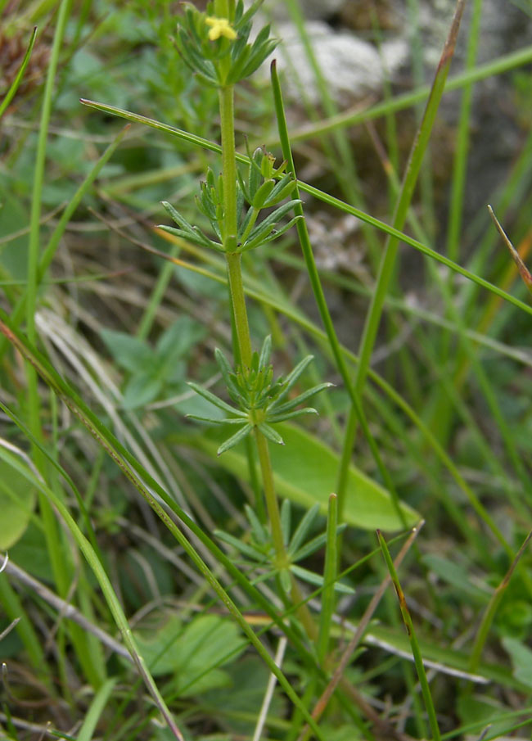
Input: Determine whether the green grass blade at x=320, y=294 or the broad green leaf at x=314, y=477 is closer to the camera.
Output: green grass blade
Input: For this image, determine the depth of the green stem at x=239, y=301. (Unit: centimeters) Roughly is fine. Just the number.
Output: 10
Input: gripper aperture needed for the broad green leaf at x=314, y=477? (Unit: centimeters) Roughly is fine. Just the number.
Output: 1
